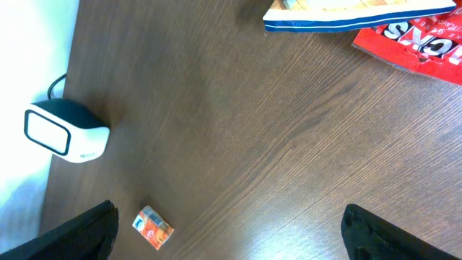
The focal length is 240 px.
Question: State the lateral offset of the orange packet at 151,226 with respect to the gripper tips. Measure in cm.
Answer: left by 15.6

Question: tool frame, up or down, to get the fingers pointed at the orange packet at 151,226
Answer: down

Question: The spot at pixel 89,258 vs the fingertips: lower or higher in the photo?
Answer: lower

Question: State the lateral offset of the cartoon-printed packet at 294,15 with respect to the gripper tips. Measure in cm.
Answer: right by 5.4

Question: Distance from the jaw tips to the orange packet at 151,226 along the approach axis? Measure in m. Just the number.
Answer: 0.271

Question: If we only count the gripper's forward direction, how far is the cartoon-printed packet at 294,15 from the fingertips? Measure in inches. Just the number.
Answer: 5.7

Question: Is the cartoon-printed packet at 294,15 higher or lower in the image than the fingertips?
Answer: higher

